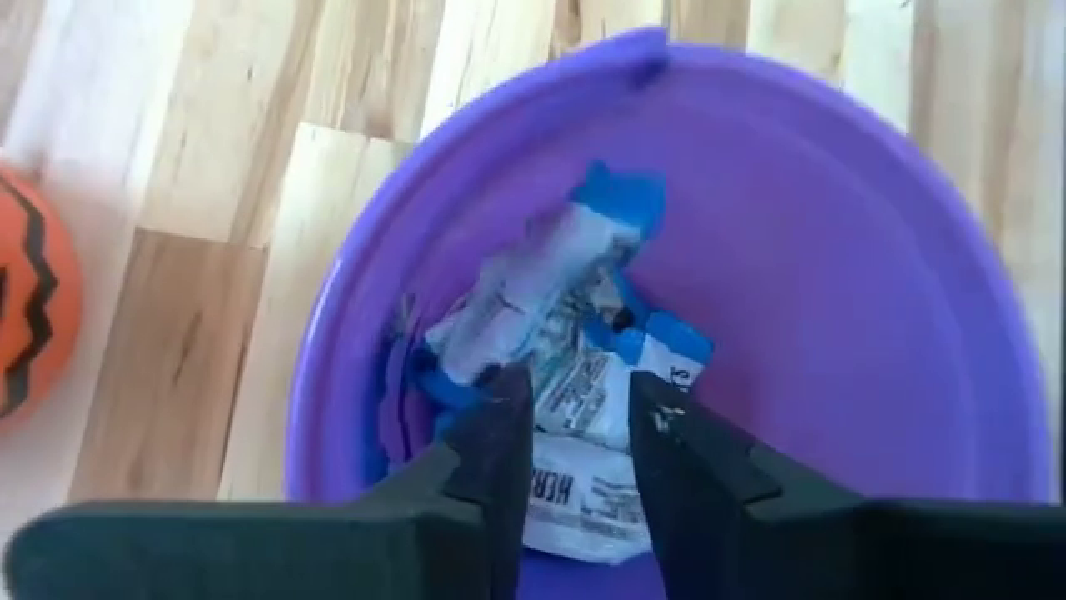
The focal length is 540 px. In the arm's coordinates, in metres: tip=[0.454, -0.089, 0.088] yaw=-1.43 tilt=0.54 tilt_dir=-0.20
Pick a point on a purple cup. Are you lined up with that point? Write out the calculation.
Purple cup: at (926, 427)
Spot straight below the gripper: (516, 395)
Offset right in the picture ~ 0.099 m
Offset up in the picture ~ -0.009 m
Picture right, in the arm's axes = (cos(yaw), sin(yaw)) = (cos(-1.43), sin(-1.43)) = (0.140, -0.990)
Picture up, in the arm's axes = (-sin(yaw), cos(yaw)) = (0.990, 0.140)
Move = offset right * picture right + offset up * picture up = 0.099 * (0.140, -0.990) + (-0.009) * (0.990, 0.140) = (0.005, -0.099) m
Target = tip + move = (0.454, -0.089) + (0.005, -0.099) = (0.459, -0.188) m
Length of the move = sqrt(0.005**2 + (-0.099)**2) = 0.099 m
Lined up (within 0.02 m)? 0.099 >= 0.02, so no
